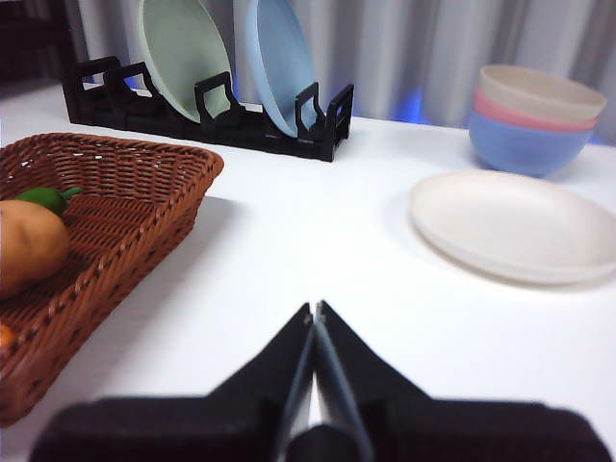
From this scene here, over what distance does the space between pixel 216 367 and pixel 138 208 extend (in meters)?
0.20

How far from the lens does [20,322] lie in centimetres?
27.6

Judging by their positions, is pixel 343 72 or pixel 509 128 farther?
pixel 343 72

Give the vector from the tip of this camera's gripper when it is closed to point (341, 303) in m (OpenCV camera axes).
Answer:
(0.018, 0.026, 0.204)

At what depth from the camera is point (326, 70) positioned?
75.2cm

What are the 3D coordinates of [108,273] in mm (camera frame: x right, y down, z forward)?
(-117, 25, 245)

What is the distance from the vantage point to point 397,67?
2.380 feet

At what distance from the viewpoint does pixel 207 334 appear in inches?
11.47

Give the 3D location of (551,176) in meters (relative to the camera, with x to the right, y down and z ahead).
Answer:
(0.309, -0.070, 0.571)

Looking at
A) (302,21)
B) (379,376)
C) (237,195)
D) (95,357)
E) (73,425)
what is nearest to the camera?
(73,425)

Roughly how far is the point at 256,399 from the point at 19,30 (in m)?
0.93

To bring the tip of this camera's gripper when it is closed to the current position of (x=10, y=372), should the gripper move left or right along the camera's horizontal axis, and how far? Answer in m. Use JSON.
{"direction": "left", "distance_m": 0.131}

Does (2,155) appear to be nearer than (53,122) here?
Yes

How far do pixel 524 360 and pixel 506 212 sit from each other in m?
0.21

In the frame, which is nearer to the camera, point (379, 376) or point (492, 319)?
point (379, 376)

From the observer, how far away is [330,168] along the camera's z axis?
1.829ft

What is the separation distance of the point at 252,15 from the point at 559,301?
16.95 inches

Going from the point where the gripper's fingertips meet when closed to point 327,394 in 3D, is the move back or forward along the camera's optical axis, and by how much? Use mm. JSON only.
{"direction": "back", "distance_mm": 18}

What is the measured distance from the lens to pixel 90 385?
9.88 inches

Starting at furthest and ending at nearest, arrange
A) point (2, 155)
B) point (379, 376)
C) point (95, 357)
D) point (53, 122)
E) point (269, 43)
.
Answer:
point (53, 122) > point (269, 43) > point (2, 155) > point (95, 357) > point (379, 376)

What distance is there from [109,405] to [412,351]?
256 millimetres

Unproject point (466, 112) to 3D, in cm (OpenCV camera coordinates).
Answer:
(25.1, -19.7, 72.7)

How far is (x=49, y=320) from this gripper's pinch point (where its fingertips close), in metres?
0.15

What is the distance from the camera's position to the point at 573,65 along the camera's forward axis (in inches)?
26.12

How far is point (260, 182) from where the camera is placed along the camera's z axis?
1.672 feet

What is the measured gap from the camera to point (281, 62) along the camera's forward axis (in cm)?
60.8

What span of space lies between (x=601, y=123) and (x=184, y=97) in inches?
25.46
